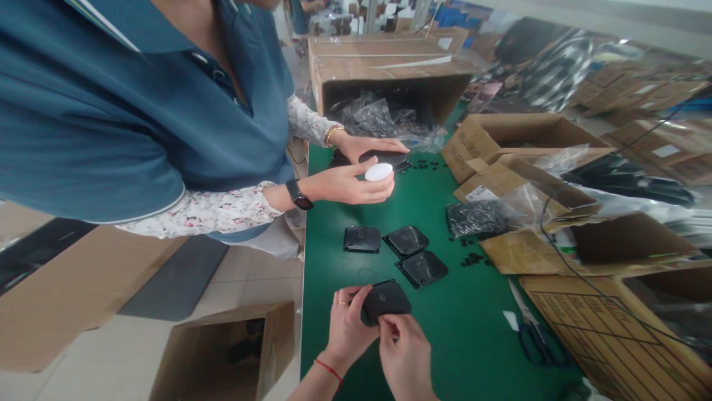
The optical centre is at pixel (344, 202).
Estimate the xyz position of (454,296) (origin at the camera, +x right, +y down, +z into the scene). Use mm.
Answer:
(254, 288, 409)

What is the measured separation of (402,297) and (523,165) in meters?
0.524

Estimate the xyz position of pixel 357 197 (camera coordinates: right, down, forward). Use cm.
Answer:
(1.7, -1.0, 24.1)

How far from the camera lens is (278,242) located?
69.4 cm

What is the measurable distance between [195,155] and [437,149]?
2.636 ft

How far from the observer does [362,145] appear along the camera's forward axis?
0.375 metres

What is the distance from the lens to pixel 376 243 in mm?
449

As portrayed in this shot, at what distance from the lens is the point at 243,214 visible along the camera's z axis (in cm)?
23.6

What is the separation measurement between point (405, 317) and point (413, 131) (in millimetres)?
852

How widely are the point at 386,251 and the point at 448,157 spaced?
53.0cm

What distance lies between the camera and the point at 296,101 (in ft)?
1.366

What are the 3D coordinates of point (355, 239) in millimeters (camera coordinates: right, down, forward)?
(26, 122, 452)

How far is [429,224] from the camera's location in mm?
521

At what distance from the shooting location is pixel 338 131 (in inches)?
15.64

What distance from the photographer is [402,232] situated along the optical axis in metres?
0.460

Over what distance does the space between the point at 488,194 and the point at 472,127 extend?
0.933ft

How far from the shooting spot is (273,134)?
31.7cm

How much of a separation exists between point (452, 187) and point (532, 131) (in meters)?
0.375
